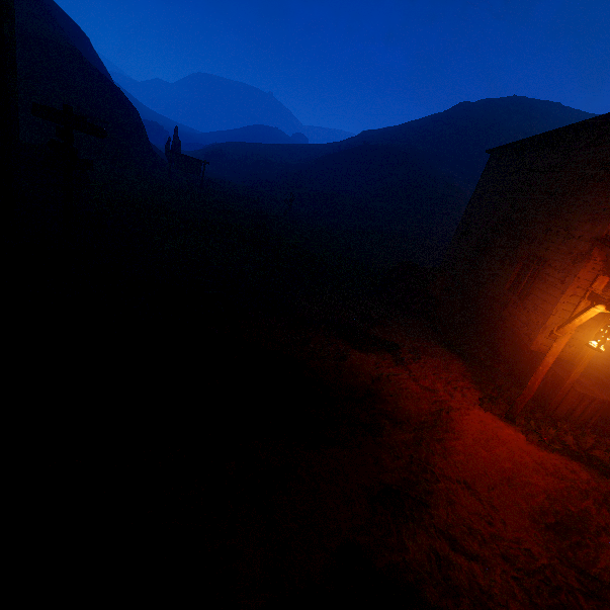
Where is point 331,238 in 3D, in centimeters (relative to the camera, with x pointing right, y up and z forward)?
(184, 463, 2266)

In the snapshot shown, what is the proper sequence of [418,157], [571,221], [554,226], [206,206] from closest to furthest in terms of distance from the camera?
[571,221]
[554,226]
[206,206]
[418,157]

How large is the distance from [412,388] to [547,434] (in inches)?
108

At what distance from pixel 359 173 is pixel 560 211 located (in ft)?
122

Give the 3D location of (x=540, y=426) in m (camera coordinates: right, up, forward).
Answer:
(5.17, -2.67, 7.03)

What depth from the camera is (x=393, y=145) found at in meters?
45.4

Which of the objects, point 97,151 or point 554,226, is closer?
point 554,226

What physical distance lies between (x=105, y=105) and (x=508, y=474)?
34326 millimetres

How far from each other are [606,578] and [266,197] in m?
36.9

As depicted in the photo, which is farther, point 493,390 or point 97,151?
point 97,151

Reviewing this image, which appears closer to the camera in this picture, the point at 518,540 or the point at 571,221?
the point at 518,540

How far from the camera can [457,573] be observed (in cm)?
357

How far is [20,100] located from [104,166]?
17.5ft

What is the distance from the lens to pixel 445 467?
5.09m

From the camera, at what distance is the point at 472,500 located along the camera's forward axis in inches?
182

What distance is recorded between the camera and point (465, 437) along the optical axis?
600cm

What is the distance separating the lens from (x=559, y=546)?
4302 mm

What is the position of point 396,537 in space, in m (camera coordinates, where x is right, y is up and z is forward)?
(1.08, -2.75, 3.75)

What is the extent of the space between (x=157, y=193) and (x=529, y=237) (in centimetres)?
1866

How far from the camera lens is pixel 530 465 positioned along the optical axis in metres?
5.76

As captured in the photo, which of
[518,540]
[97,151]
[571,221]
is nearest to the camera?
[518,540]

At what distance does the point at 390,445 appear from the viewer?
520 cm

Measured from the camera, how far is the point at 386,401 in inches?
249
